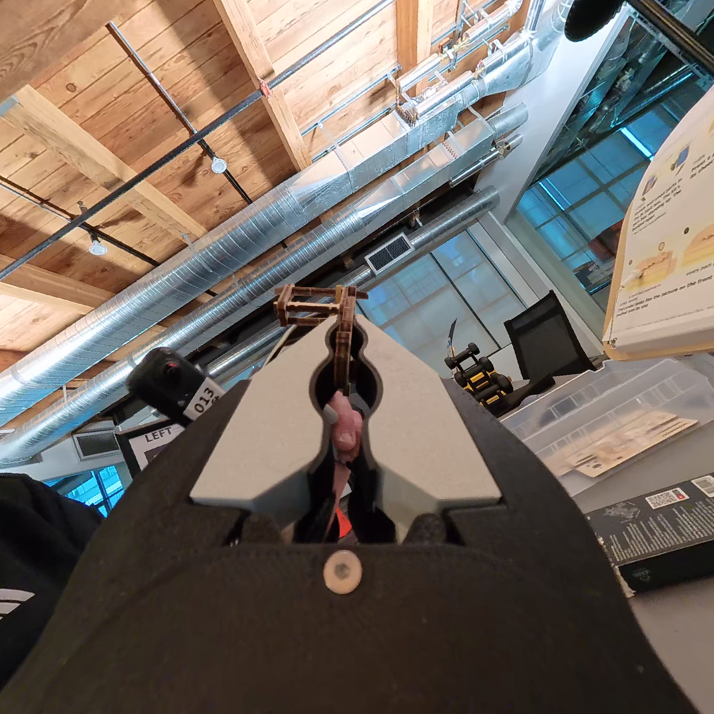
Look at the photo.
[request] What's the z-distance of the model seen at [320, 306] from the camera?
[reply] Approx. 16.4 cm.
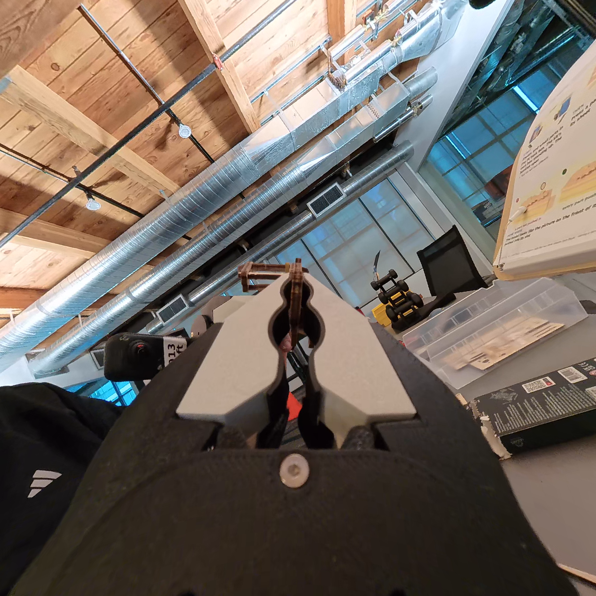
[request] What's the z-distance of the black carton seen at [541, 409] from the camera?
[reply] Approx. 28.9 cm.
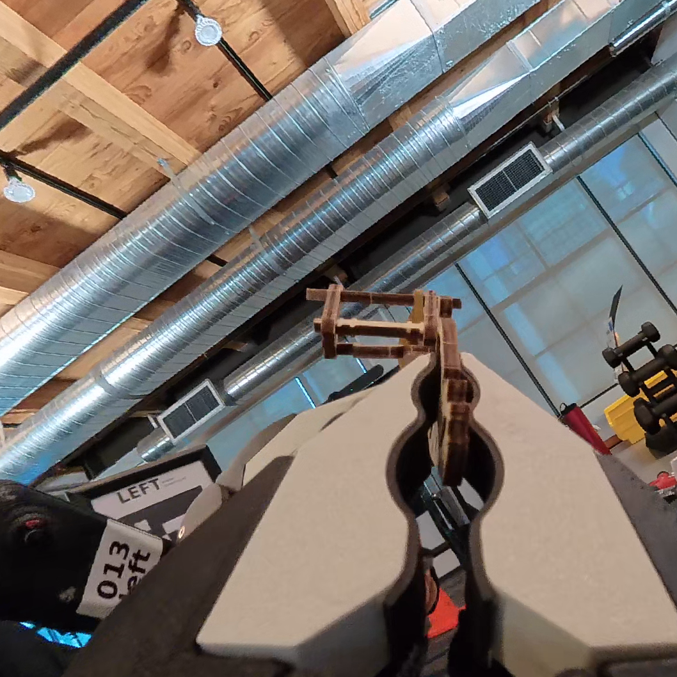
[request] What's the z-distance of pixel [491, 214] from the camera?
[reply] Approx. 461.8 cm.
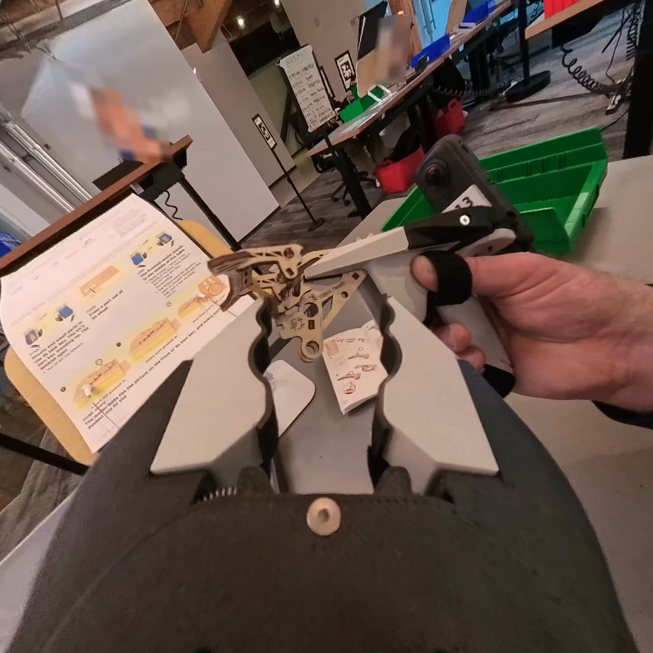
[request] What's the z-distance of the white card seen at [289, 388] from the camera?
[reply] Approx. 51.1 cm.
